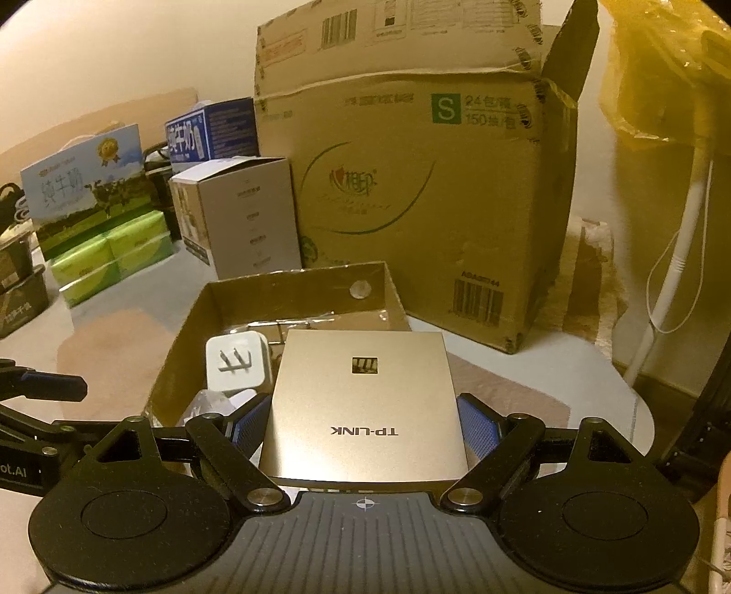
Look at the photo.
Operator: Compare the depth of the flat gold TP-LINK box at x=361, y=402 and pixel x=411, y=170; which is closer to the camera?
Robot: The flat gold TP-LINK box at x=361, y=402
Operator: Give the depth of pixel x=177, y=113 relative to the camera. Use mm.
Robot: 1427 mm
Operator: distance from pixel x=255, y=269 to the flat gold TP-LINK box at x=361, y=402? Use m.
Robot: 0.353 m
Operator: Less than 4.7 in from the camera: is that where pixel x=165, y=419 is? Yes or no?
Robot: No
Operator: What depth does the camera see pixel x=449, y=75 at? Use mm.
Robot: 233 mm
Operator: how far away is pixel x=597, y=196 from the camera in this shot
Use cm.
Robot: 66.6 cm
